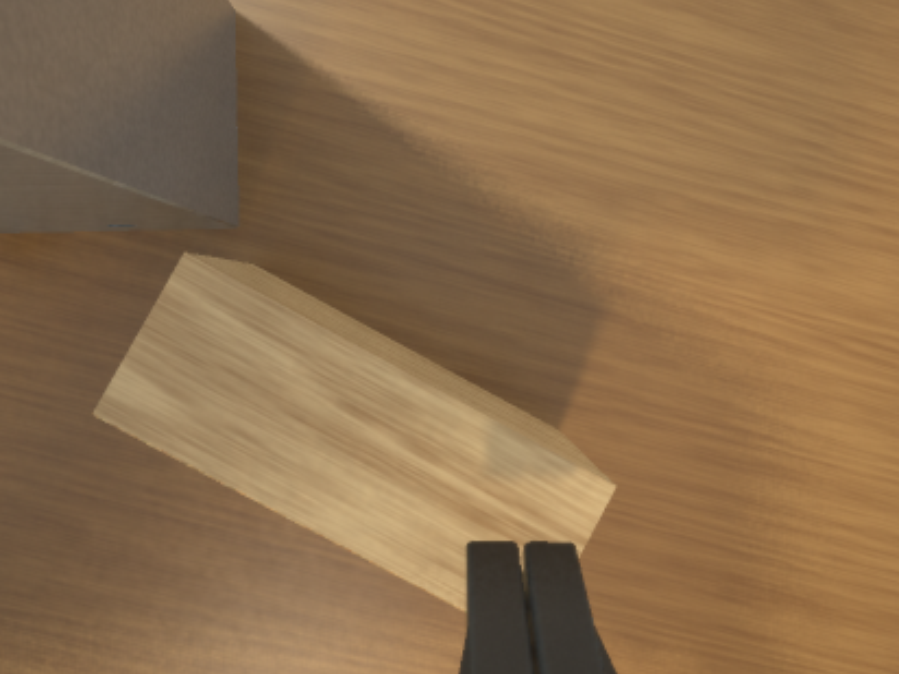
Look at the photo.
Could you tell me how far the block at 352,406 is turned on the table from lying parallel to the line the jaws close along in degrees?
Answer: 28
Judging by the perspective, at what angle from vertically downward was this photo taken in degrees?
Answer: 5
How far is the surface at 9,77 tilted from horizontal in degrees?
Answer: 90
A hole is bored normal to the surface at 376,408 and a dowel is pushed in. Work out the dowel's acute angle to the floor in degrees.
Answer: 90
